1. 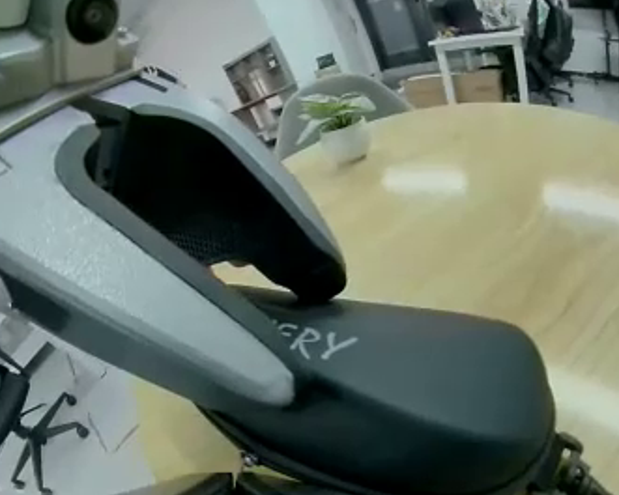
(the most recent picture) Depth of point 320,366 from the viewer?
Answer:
Close to 3.5 inches.
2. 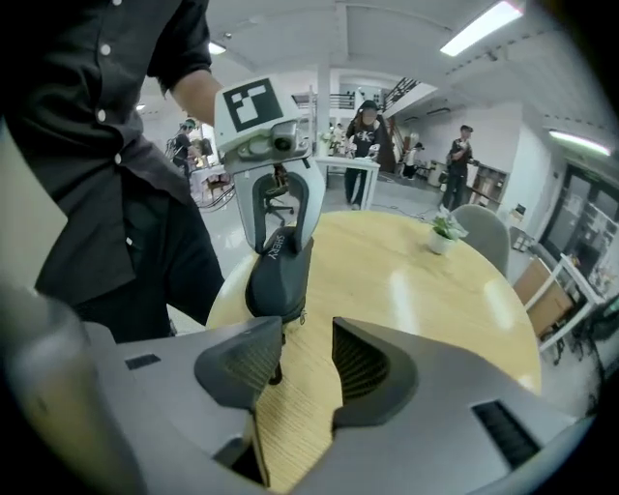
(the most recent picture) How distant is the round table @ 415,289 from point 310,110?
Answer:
roughly 145.9 inches
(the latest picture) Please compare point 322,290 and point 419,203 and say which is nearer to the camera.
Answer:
Point 322,290 is nearer the lens.
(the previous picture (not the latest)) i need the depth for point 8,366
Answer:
It's roughly 39.6 inches from the lens.
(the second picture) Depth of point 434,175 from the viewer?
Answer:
Around 132.2 inches.
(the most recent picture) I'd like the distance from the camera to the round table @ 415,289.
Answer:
7.8 inches or so.
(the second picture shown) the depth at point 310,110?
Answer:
The depth is 95.7 inches.
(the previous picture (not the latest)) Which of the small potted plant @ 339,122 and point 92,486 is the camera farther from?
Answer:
That would be point 92,486.
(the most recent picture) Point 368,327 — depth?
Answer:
About 3.2 inches from the camera.
